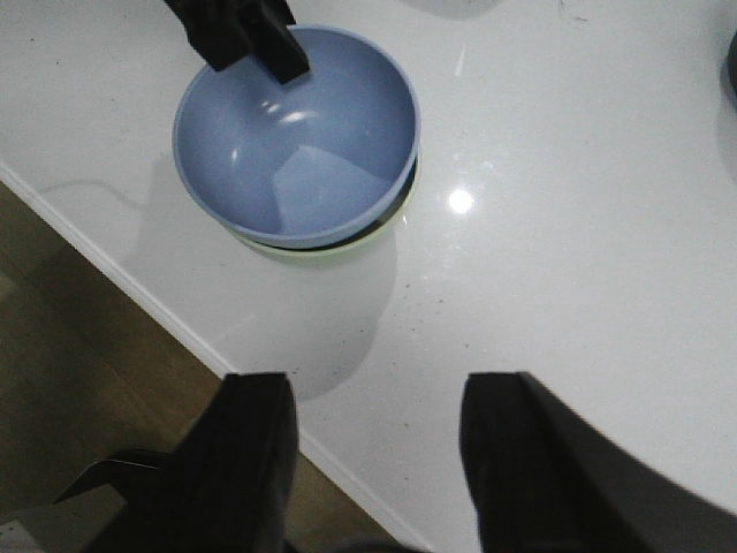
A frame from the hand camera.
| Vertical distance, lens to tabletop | 0.34 meters |
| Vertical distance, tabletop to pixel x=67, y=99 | 0.00 meters |
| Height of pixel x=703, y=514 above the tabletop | 0.27 meters |
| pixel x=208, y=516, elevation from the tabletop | 0.26 meters |
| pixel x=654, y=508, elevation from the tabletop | 0.27 meters |
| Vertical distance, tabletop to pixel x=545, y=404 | 0.25 meters |
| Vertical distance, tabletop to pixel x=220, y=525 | 0.26 meters |
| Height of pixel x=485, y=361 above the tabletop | 0.00 meters |
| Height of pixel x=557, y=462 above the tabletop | 0.25 meters |
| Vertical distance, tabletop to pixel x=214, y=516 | 0.26 meters |
